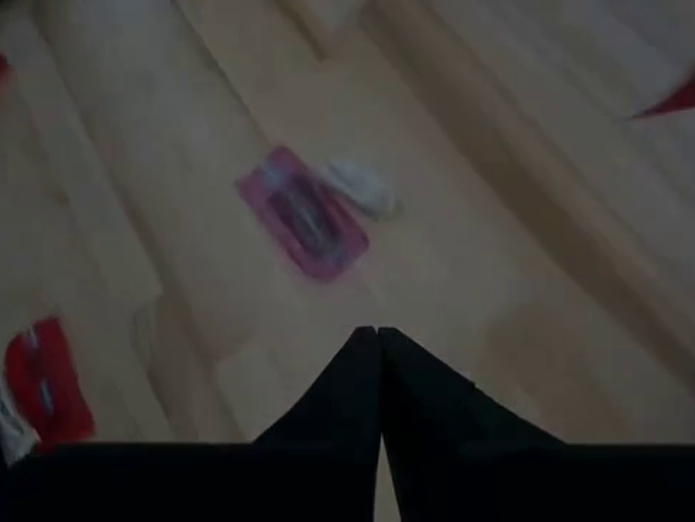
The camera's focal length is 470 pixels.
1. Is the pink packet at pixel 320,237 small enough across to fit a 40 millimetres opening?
No.
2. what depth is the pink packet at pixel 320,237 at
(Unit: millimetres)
353 millimetres.
